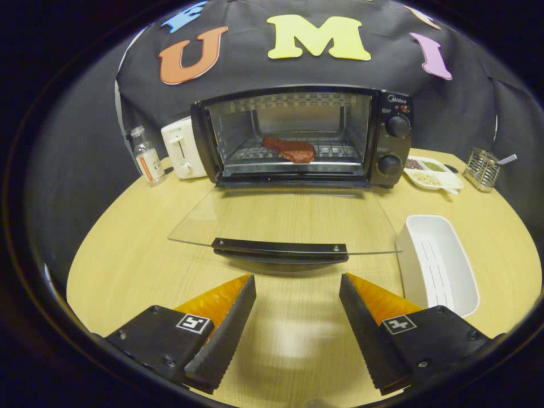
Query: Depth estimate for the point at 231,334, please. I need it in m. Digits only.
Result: 0.08
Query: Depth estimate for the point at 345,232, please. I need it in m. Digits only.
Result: 0.23
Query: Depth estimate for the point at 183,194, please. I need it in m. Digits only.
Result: 0.38
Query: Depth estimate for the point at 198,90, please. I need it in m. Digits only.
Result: 0.51
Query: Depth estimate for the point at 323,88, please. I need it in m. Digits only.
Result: 0.20
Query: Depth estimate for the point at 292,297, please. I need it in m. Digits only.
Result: 0.16
